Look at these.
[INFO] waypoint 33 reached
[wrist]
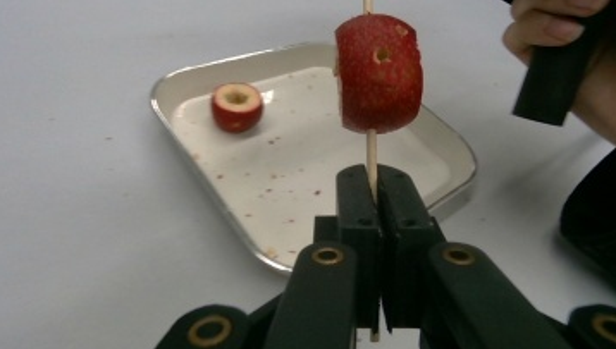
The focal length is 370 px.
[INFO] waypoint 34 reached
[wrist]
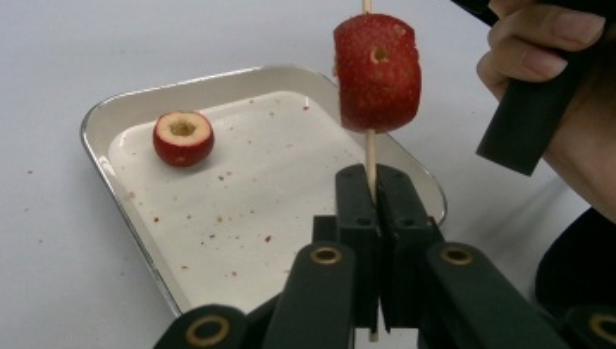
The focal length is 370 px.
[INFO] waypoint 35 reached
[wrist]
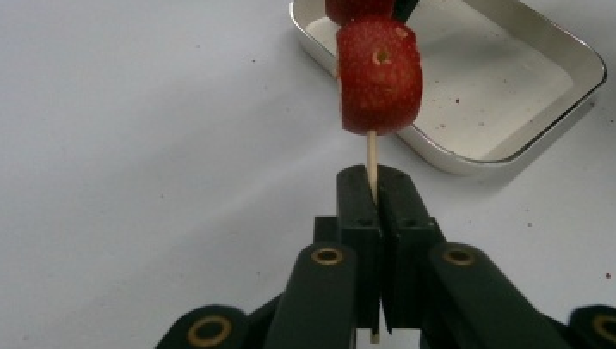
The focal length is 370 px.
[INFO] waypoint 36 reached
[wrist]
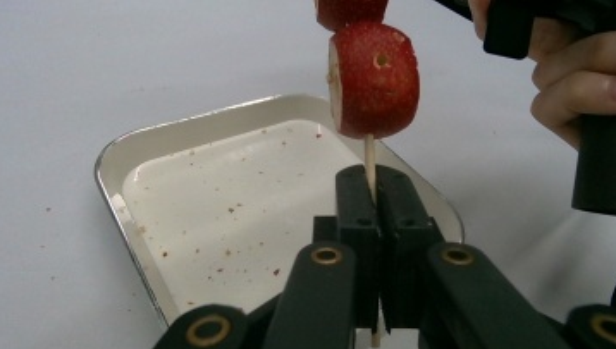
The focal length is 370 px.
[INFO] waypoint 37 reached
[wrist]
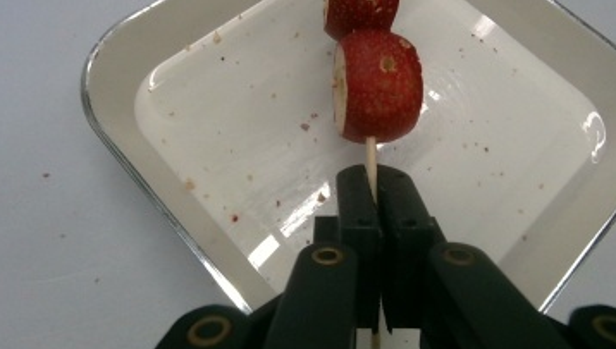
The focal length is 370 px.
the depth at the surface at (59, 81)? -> ~0.138 m
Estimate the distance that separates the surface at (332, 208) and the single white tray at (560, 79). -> ~0.104 m
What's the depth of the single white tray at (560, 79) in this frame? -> ~0.139 m
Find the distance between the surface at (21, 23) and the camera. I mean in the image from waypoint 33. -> ~0.256 m
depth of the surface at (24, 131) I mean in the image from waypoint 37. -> ~0.131 m
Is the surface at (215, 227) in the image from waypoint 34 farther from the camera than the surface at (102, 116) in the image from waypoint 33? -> no
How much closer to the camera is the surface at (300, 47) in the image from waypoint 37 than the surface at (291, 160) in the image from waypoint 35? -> 0.029 m
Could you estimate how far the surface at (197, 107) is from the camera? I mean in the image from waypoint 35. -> ~0.185 m
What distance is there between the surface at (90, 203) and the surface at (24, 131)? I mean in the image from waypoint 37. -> ~0.037 m
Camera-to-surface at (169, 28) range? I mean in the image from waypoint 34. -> ~0.289 m
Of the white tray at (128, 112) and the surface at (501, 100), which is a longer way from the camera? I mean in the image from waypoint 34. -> the white tray at (128, 112)
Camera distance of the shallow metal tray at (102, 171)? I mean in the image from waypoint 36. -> ~0.186 m
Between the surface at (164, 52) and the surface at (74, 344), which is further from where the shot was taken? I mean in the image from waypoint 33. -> the surface at (164, 52)
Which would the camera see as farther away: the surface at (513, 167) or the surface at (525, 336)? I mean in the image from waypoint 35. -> the surface at (513, 167)
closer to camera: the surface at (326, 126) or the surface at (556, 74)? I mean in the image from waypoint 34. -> the surface at (556, 74)
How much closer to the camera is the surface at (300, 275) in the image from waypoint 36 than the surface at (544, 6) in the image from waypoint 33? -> 0.091 m
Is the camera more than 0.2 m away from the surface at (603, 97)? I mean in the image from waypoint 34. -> no
